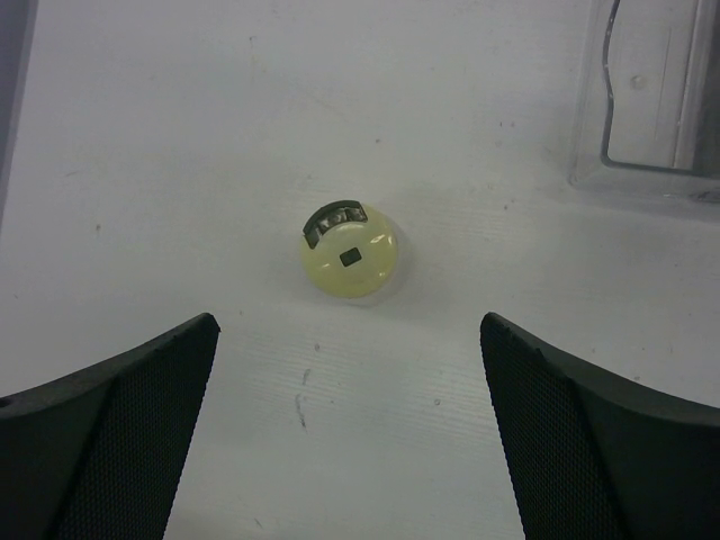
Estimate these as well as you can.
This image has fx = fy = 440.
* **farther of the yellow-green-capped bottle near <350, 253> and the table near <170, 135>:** the table
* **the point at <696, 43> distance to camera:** 295 millimetres
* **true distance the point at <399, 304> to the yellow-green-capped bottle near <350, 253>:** 113 millimetres
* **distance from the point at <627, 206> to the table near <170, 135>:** 333 millimetres
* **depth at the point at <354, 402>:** 311 millimetres
